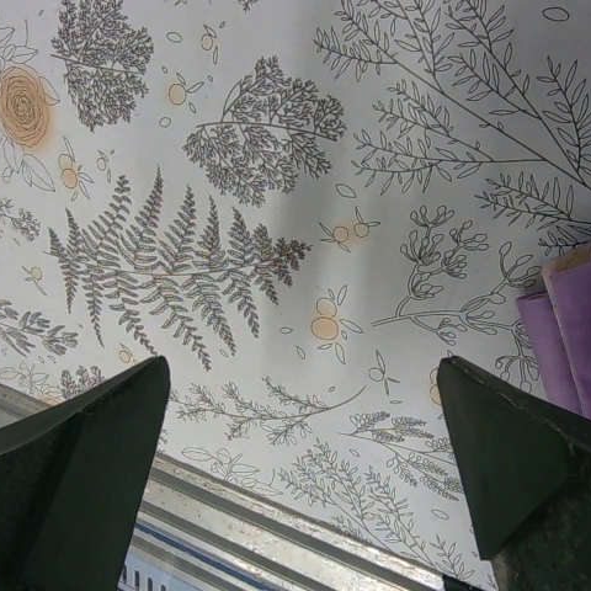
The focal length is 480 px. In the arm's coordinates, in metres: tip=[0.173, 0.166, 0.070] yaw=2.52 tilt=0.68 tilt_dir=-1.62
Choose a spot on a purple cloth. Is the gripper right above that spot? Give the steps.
Purple cloth: at (536, 308)
Going straight down, the gripper lands at: (365, 302)
Error right in the picture ≈ 0.065 m
Error up in the picture ≈ 0.009 m
Picture right, in the arm's axes = (cos(yaw), sin(yaw)) = (cos(2.52), sin(2.52)) = (-0.813, 0.582)
Picture up, in the arm's axes = (-sin(yaw), cos(yaw)) = (-0.582, -0.813)
Move = error right × picture right + error up × picture up = 0.065 × (-0.813, 0.582) + 0.009 × (-0.582, -0.813) = (-0.058, 0.031) m
New position = tip + move = (0.173, 0.166) + (-0.058, 0.031) = (0.115, 0.197) m
Length of the move = √((-0.058)² + 0.031²) = 0.066 m
Lined up (within 0.02 m)? 0.066 ≥ 0.02, so no
